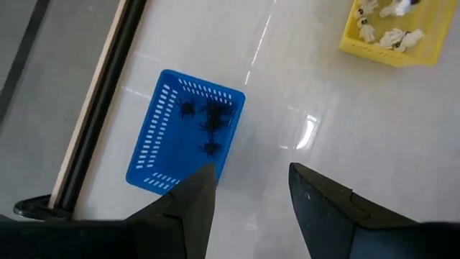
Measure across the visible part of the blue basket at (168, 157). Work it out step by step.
Physical size ≈ 11.2 cm
Opposite edges: (143, 124), (227, 152)
Apparent size = √((227 - 143)² + (152 - 124)²) = 89 px
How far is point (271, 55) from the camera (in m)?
0.346
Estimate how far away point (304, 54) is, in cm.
34.2
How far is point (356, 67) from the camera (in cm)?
33.5
